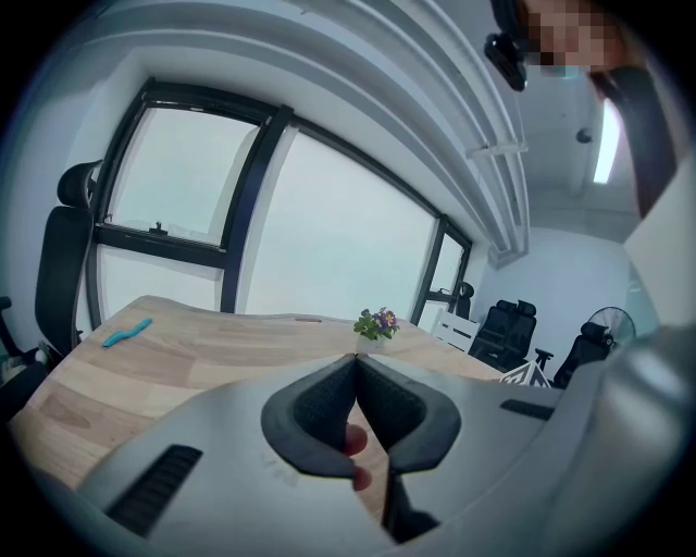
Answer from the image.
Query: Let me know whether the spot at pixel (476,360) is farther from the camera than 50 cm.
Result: yes
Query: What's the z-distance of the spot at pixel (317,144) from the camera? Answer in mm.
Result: 852
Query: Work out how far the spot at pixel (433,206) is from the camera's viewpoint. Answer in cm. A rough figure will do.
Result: 144
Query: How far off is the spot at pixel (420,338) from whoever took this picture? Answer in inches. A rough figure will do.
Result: 31
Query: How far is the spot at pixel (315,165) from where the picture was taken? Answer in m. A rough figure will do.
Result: 0.89
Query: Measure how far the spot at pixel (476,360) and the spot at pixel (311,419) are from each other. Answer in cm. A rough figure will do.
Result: 94
